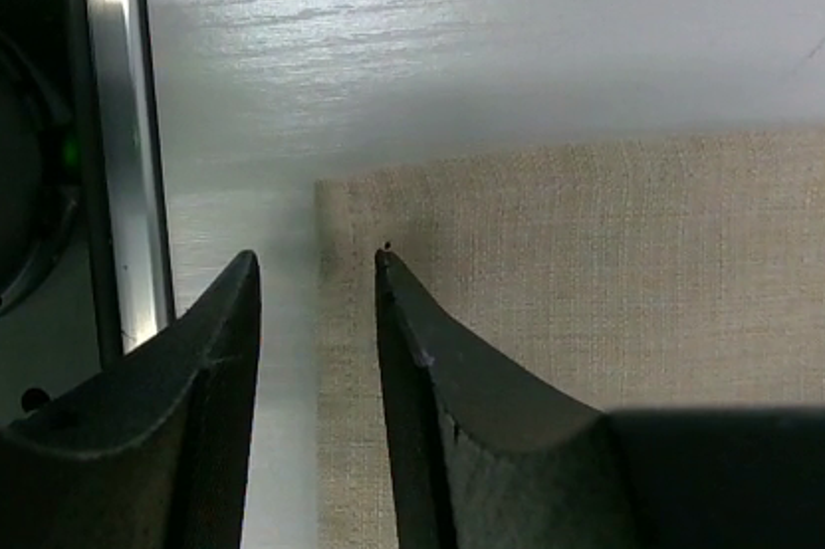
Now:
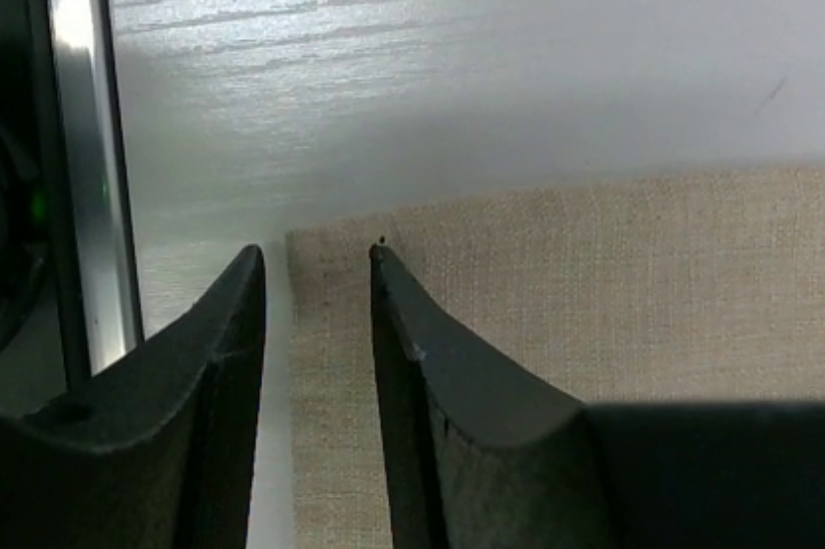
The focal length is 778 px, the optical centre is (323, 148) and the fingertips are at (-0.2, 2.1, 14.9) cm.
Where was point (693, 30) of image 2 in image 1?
out of view
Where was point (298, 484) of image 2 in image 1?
[322, 432]
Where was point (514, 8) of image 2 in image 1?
out of view
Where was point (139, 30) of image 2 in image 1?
out of view
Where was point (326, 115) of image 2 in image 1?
[358, 67]
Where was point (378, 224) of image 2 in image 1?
[408, 176]
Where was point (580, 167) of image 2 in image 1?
[612, 123]
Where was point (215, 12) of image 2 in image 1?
out of view
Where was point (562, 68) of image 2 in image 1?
[597, 23]
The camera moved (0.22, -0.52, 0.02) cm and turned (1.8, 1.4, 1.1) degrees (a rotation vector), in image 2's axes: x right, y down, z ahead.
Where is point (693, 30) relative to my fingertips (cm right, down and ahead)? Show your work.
Same point in image 1: out of view, so can't triangulate
Estimated depth ~ 15.7 cm
Right of the camera = (x - centre x) * depth / focal length = (693 - 323) * 15.7 / 778 = 7.5 cm
Down from the camera = (y - centre y) * depth / focal length = (30 - 148) * 15.7 / 778 = -2.4 cm
Offset = (right, down, depth) - fingertips = (7.5, -2.4, 15.7) - (-0.2, 2.1, 14.9) = (7.7, -4.5, 0.8) cm
Is that point where the fingertips would close? no
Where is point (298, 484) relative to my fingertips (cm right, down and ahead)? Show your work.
Same point in image 1: (322, 432)
Lens distortion: small
Corrected for the turn = (322, 432) rotated by (-1.8, -1.4, -1.1) degrees = (309, 460)
Parallax in y = 460 - 484 = -24 px
Pixels from centre = 460 - 148 = 312 px
Depth = (focal length * move down - pixels from centre * move ahead) / parallax = (778 * (-0.52) - 312 * 0.02) / (-24) = (-404.56 - 6.24) / (-24) = -410.8 / (-24) = 17.1 cm
Right of the camera = (x - centre x) * depth / focal length = (298 - 323) * 17.1 / 778 = -0.5 cm
Down from the camera = (y - centre y) * depth / focal length = (484 - 148) * 17.1 / 778 = 7.4 cm
Offset = (right, down, depth) - fingertips = (-0.5, 7.4, 17.1) - (-0.2, 2.1, 14.9) = (-0.3, 5.3, 2.2) cm
Is that point where the fingertips would close? no
